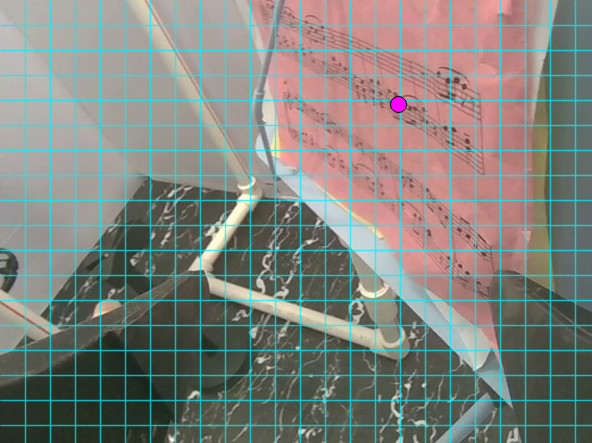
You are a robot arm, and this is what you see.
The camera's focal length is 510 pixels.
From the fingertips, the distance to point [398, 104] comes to 64 mm.
